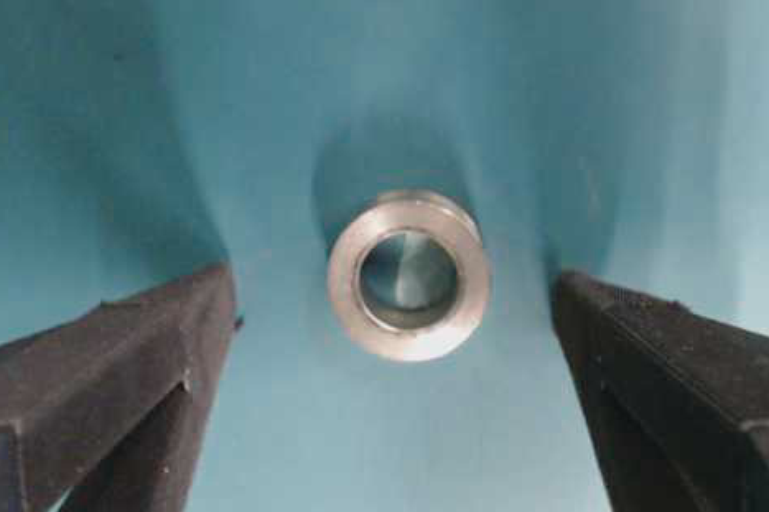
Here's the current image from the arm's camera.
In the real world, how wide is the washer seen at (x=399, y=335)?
2.0 centimeters.
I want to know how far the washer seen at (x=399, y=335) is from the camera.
12.8 centimeters.
